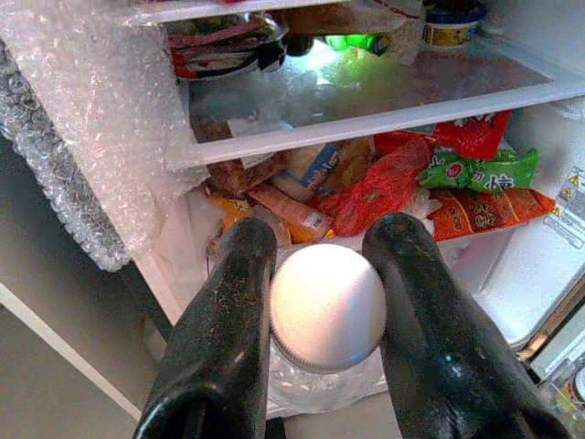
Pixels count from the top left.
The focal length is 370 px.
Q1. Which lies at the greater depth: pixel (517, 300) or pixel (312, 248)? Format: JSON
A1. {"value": "pixel (517, 300)"}

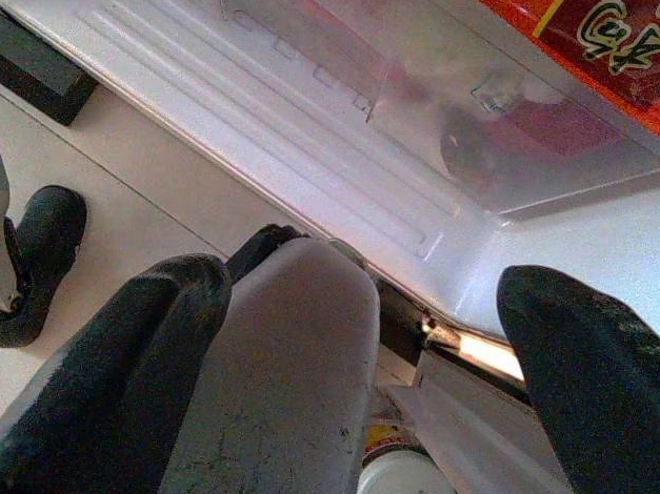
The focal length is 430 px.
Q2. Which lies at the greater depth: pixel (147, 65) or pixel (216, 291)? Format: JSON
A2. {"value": "pixel (147, 65)"}

